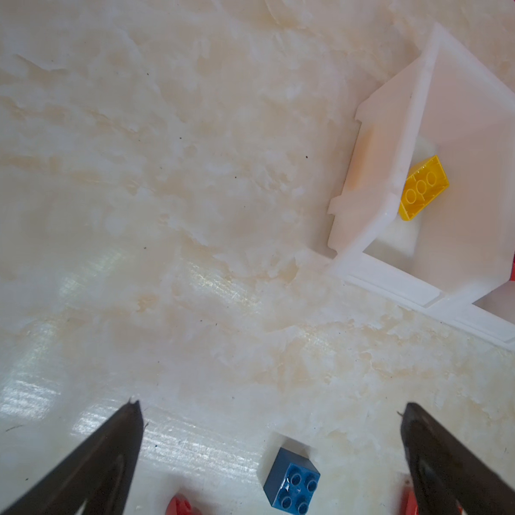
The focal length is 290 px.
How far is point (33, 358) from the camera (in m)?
0.181
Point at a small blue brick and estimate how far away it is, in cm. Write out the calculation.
Location: (290, 487)
Opposite edges: (269, 473), (313, 492)
Span in the image = √((313 − 269)² + (492 − 473)²) = 48 px
Real span ≈ 3.6 cm
Distance = focal length × real span ÷ span in the image = 290 × 3.6 ÷ 48 = 21.8 cm
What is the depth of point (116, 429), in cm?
8.0
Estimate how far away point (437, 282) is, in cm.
25.9
